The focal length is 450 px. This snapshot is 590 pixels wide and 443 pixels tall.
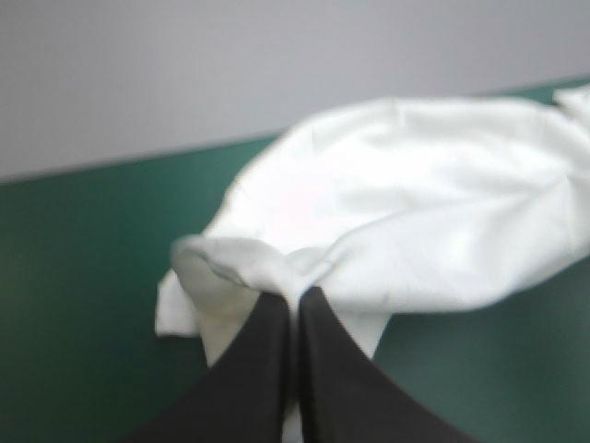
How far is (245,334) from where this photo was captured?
9.1 centimetres

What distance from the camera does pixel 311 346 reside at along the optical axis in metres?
0.09

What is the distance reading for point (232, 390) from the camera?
72 millimetres

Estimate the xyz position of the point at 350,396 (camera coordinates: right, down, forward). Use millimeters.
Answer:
(9, 30, 70)

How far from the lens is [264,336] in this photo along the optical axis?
8.9cm

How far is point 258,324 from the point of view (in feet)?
0.31

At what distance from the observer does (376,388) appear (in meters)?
0.07

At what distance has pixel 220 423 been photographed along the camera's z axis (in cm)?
6.2

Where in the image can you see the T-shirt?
[415, 212]

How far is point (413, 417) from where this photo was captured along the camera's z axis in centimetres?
6.5

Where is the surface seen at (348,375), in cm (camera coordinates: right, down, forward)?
(0.9, 3.0, 7.7)
